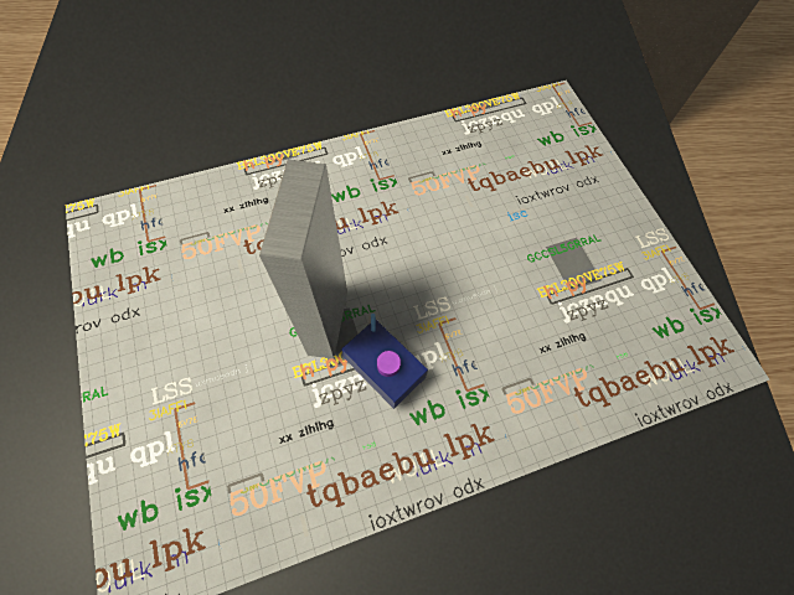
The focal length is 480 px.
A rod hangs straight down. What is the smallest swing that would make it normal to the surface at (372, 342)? 0°
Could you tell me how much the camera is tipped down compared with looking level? 65°
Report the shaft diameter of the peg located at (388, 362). 20 mm
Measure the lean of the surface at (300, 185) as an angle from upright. 90°
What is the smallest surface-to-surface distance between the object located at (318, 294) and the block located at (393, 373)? 9 mm
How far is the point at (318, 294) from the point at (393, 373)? 113 mm
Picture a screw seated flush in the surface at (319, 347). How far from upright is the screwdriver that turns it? 90°
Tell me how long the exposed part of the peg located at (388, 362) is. 10 mm
